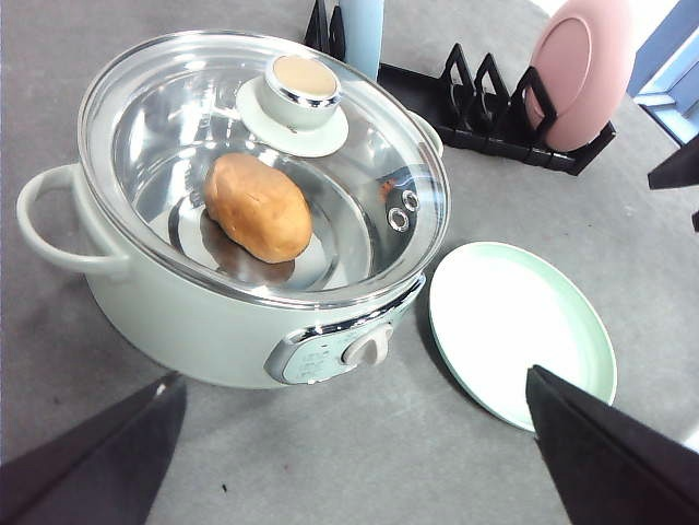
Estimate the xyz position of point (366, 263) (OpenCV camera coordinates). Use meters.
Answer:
(0.003, 0.001, 0.429)

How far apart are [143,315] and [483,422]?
0.960 feet

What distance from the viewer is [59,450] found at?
0.283ft

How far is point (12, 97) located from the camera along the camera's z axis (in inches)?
17.92

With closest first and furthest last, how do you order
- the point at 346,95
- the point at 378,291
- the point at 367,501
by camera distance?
the point at 378,291 < the point at 367,501 < the point at 346,95

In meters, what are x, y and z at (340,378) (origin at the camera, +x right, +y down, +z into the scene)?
(-0.019, 0.097, 0.409)

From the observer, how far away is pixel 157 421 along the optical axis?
4.18 inches

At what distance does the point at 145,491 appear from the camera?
0.104m

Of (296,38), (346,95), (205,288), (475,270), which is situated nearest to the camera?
(205,288)

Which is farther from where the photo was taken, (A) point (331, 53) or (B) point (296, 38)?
(B) point (296, 38)

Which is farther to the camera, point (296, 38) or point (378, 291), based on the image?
point (296, 38)

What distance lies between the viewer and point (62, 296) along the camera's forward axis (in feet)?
1.208

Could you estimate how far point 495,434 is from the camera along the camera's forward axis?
43.1 centimetres

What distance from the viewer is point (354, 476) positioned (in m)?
0.369

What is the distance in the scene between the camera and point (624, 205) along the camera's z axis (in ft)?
2.382

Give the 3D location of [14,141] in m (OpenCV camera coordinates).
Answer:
(-0.301, -0.104, 0.430)

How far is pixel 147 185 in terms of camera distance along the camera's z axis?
0.374 m

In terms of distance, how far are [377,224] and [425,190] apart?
71mm

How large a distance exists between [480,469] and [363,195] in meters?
0.251

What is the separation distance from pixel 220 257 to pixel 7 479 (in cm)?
32.3

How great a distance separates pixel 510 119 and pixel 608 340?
1.119 ft

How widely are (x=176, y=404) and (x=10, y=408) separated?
0.906ft

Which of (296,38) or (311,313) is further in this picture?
(296,38)
